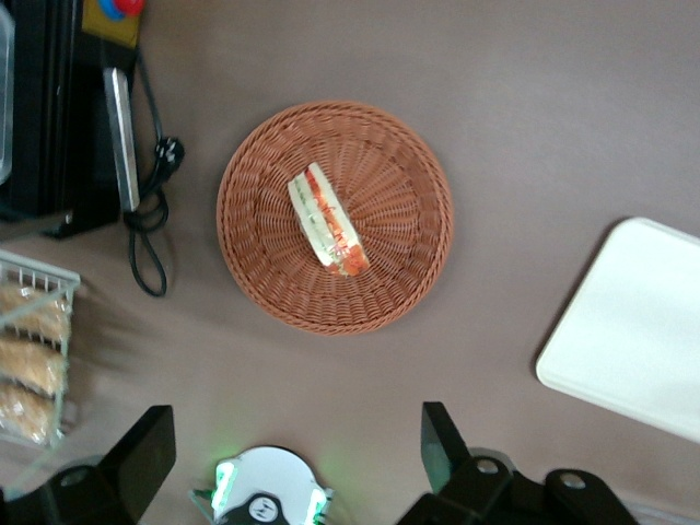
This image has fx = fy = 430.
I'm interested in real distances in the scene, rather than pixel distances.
So how far is the spot at pixel (168, 225) from the spot at pixel (673, 386)? A rough figure will do.
Answer:
30 inches
how far apart the spot at pixel (193, 432) and the spot at pixel (278, 439)
A rough figure will do.
Answer:
6 inches
Of the two, the spot at pixel (193, 432) and the spot at pixel (168, 225), which is closest to the camera?
Answer:
The spot at pixel (168, 225)
What's the distance to the spot at pixel (474, 423) from the camera position? A rough figure will do.
Answer:
26 inches
If I'm looking through this camera, how far away is the spot at pixel (466, 287)? A rough figure will do.
Answer:
23 inches
Depth estimate for the spot at pixel (71, 184), please. A rough figure will do.
Answer:
19 inches
What's the 3D distance the spot at pixel (466, 287) to the spot at pixel (474, 423)? A rough figure will do.
Answer:
9 inches
